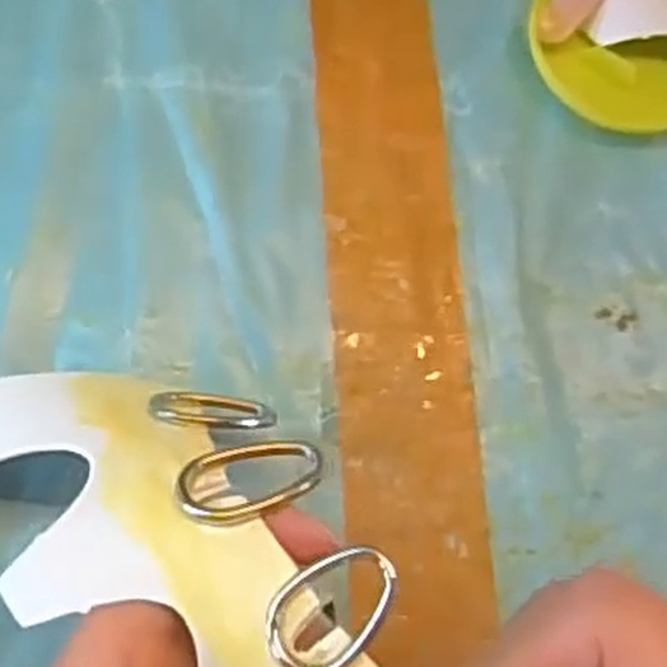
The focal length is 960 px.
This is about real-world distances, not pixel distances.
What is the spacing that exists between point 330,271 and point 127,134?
7.9cm

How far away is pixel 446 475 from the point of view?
0.293 meters

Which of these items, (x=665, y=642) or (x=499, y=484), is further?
(x=499, y=484)

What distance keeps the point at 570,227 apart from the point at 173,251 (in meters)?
0.127

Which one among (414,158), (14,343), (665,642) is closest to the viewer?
(665,642)

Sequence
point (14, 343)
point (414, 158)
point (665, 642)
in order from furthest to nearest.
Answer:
point (414, 158) > point (14, 343) > point (665, 642)

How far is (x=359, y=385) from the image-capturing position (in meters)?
0.294

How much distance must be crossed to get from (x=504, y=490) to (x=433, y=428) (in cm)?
2.7

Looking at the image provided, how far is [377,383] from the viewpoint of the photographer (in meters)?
0.295

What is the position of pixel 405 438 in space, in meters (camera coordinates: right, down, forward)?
(0.021, 0.030, 0.293)

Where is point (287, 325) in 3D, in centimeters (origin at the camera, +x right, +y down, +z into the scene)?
(-1.5, -0.3, 29.5)

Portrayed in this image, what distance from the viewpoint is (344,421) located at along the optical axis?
0.292m

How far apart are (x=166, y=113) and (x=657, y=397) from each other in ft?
0.579

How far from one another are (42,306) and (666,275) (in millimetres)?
195

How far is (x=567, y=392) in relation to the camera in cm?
30.1

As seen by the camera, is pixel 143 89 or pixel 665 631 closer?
pixel 665 631

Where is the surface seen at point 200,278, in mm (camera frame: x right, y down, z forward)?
(-41, -17, 295)

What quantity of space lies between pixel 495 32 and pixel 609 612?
0.206m

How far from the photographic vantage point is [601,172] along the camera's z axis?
32.0cm

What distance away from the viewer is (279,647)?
201 millimetres

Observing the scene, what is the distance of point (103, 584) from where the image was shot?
206mm

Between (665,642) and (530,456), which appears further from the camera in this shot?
(530,456)

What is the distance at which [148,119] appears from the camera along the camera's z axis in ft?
0.994
